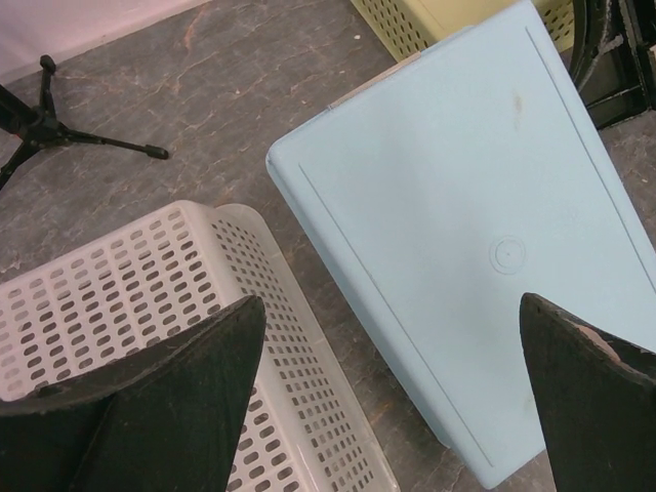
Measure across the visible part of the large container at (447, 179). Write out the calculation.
Real size ≈ 19.5 cm
Edge pixels: (363, 325), (615, 171)
Size in pixels = √((615 − 363)² + (325 − 171)²) = 295 px
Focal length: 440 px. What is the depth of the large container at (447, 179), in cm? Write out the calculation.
Depth = focal length × real size ÷ size in pixels = 440 × 19.5 ÷ 295 = 29.1 cm
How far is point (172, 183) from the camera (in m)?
0.47
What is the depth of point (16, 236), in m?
0.45
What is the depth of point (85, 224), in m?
0.46
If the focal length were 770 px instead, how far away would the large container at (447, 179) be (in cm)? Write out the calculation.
Depth = focal length × real size ÷ size in pixels = 770 × 19.5 ÷ 295 = 50.9 cm
